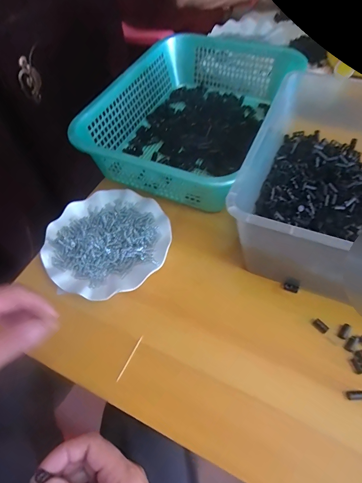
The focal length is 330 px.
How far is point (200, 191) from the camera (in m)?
0.553
